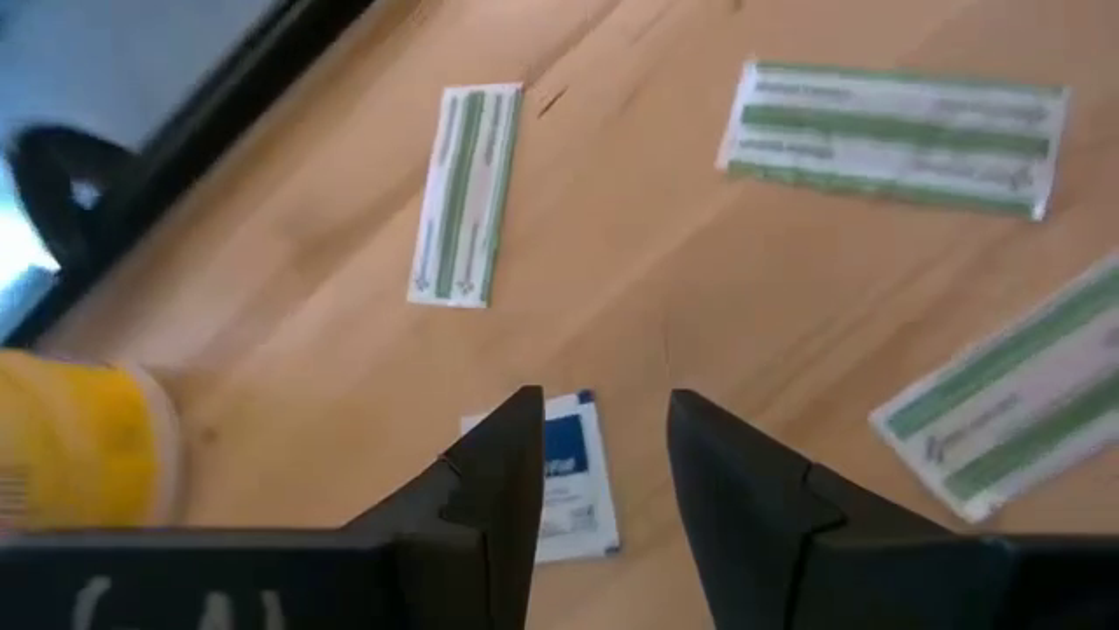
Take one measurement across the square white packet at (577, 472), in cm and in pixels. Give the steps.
Real size ≈ 5.2 cm
Edge pixels: (577, 391), (577, 559)
Size in the image = 559 - 391 = 168 px
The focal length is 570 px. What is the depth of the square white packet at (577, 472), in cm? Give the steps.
Depth = focal length · real size / size in the image = 570 · 5.2 / 168 = 17.6 cm
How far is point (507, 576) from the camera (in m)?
0.069
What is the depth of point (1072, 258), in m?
0.148
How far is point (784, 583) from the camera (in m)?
0.064
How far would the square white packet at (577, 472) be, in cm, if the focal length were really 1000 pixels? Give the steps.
Depth = focal length · real size / size in the image = 1000 · 5.2 / 168 = 31.0 cm
